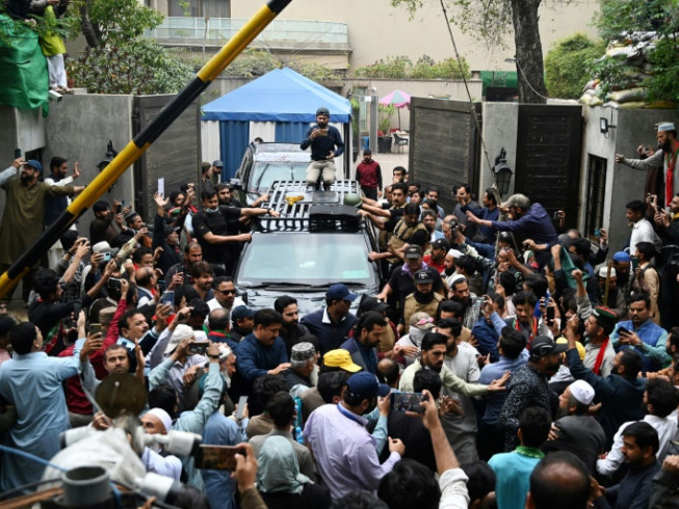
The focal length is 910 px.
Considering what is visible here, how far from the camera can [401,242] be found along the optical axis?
10892 mm

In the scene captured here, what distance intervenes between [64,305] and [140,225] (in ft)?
11.6

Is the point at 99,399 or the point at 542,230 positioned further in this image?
the point at 542,230

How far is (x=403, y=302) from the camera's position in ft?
30.8

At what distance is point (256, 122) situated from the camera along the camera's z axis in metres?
19.3

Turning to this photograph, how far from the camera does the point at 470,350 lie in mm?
7034

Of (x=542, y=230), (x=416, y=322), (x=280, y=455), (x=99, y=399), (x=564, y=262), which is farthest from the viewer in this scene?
(x=542, y=230)

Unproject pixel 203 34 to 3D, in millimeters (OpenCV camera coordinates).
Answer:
(-6056, -9779, 40460)

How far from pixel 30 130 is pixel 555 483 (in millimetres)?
11391

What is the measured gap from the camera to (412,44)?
140ft

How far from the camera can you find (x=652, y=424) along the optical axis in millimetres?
5795

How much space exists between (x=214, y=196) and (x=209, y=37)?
3009cm

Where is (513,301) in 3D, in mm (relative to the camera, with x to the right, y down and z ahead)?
(1524, 415, 7960)

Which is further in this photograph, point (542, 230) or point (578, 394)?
point (542, 230)

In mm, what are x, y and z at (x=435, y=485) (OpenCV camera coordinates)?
(471, 1138, 4465)

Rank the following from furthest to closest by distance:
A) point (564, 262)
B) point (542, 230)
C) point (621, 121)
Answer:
point (621, 121)
point (542, 230)
point (564, 262)

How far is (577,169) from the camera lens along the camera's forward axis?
15388 millimetres

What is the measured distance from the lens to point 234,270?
34.2 ft

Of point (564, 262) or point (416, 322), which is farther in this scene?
point (564, 262)

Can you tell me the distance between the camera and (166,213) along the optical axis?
1152 cm

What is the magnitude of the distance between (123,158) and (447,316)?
3018 mm

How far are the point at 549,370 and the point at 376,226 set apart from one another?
5.76 m

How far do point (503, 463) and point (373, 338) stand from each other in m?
2.56
